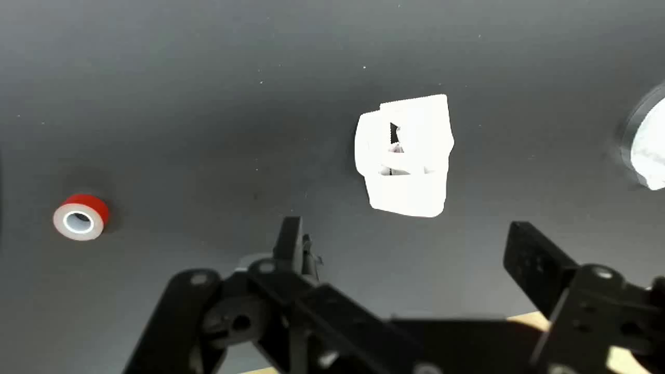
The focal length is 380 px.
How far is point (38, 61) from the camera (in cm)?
38.8
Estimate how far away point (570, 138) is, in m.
0.559
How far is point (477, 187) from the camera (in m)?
0.567
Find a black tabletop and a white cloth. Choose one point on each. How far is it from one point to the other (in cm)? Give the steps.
Black tabletop: pixel (208, 119), depth ≈ 44.7 cm
White cloth: pixel (426, 189), depth ≈ 45.8 cm
Gap across the image ≈ 27.1 cm
Depth gap = 45.8 − 44.7 = 1.1 cm
Total distance = √(gap across the image² + depth gap²) = √(27.1² + 1.1²) = 27.1 cm
